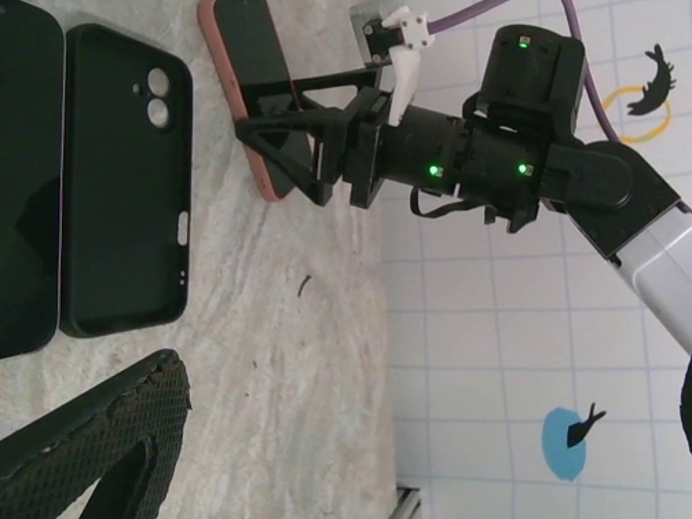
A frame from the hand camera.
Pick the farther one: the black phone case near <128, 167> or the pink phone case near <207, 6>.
The pink phone case
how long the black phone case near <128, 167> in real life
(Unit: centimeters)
Approx. 14.9 centimeters
